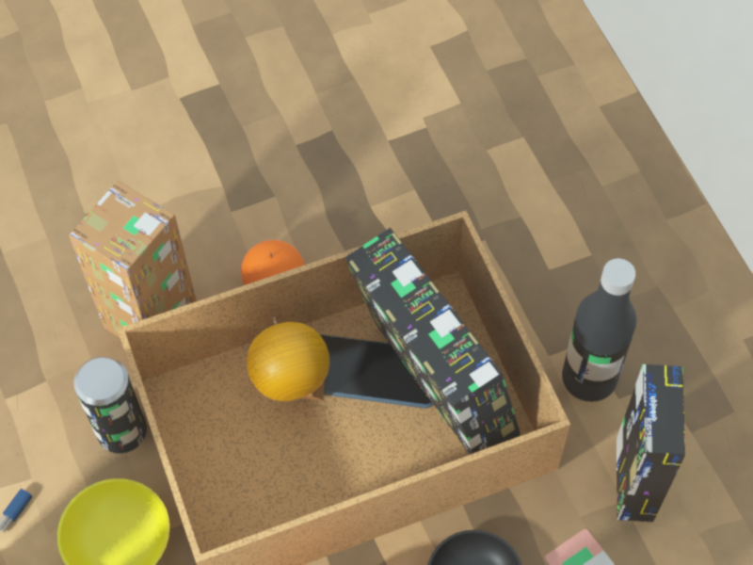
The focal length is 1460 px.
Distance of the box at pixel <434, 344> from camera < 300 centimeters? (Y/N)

Y

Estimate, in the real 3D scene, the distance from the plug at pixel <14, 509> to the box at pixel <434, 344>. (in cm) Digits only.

47

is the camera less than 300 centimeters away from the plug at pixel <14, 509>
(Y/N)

Y

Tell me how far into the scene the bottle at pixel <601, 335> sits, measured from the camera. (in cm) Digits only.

143

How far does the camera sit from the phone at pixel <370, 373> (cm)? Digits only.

156

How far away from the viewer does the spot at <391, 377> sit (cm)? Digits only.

156

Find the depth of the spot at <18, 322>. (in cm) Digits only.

161

